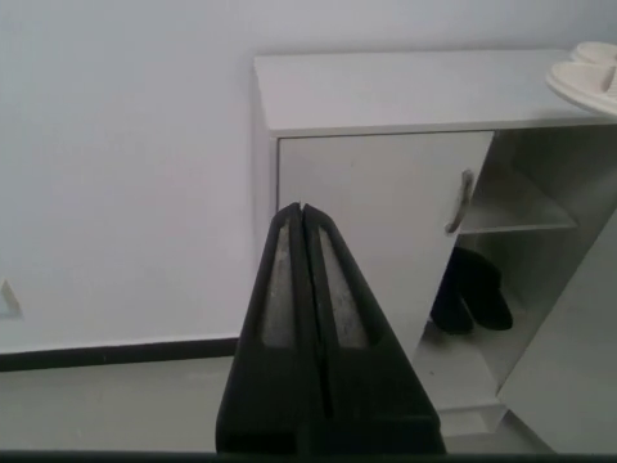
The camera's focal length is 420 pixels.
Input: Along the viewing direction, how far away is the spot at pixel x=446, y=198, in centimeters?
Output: From the viewpoint of this photo, the spot at pixel x=446, y=198 is 49 cm away.
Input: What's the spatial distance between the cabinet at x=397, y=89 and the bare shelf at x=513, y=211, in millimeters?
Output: The segment joining the cabinet at x=397, y=89 and the bare shelf at x=513, y=211 has a length of 301 mm.
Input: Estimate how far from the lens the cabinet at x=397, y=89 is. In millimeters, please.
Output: The distance between the lens and the cabinet at x=397, y=89 is 494 mm.
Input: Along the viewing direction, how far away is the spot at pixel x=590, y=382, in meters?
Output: The distance from the camera to the spot at pixel x=590, y=382 is 0.67 m.
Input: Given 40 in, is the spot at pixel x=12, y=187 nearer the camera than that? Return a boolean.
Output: true
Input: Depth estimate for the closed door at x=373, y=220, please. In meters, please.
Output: The closed door at x=373, y=220 is at a depth of 0.48 m.
